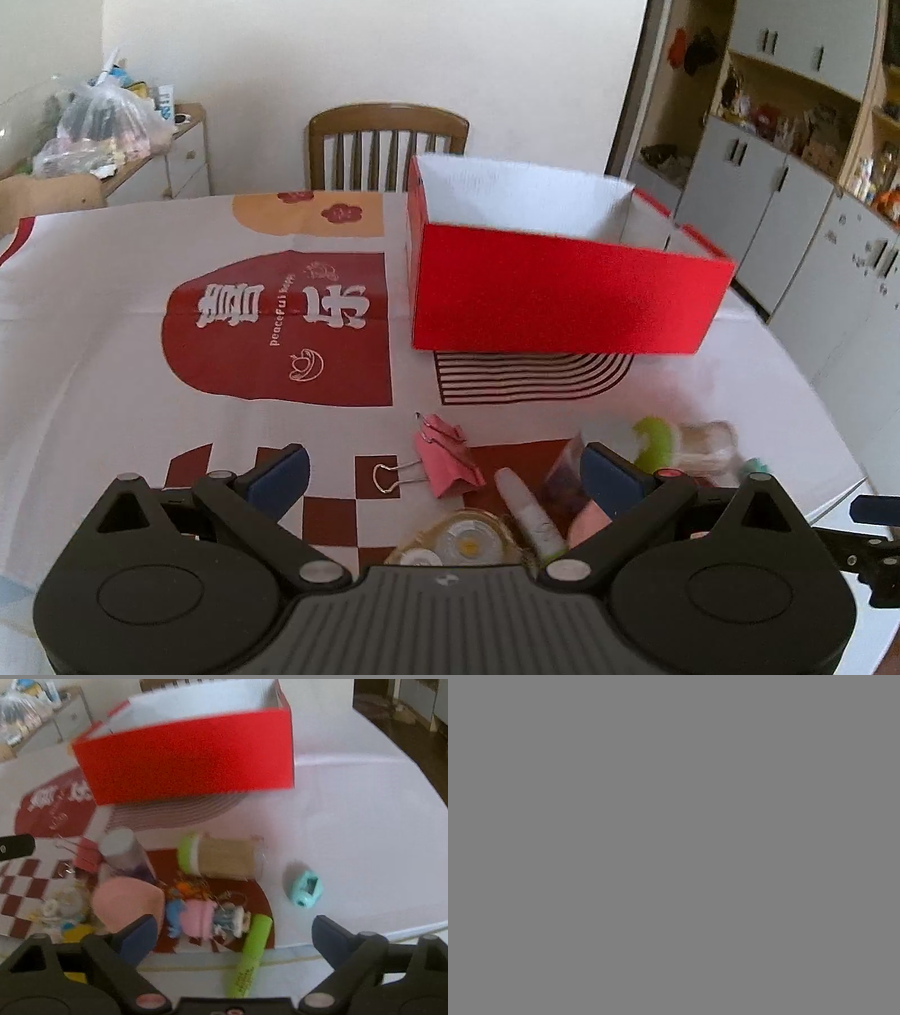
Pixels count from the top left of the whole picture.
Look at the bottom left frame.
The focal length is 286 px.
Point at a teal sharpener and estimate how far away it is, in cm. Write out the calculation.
Position in the image: (305, 887)
Edges: (294, 880), (319, 898)
Span in pixels = sqrt((319 - 294)^2 + (898 - 880)^2) = 31 px
Actual span ≈ 2.8 cm
Depth = focal length * actual span / span in pixels = 286 * 2.8 / 31 = 25.8 cm
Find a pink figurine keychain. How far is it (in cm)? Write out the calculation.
Position in the image: (204, 917)
Edges: (194, 938), (199, 900)
Span in pixels = sqrt((199 - 194)^2 + (938 - 900)^2) = 38 px
Actual span ≈ 3.3 cm
Depth = focal length * actual span / span in pixels = 286 * 3.3 / 38 = 24.8 cm
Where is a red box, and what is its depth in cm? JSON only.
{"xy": [188, 758], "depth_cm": 32.2}
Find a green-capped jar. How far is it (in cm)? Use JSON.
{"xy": [222, 855], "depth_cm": 26.6}
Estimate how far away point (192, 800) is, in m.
0.391
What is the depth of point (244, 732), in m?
0.294
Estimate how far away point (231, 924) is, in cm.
23.8
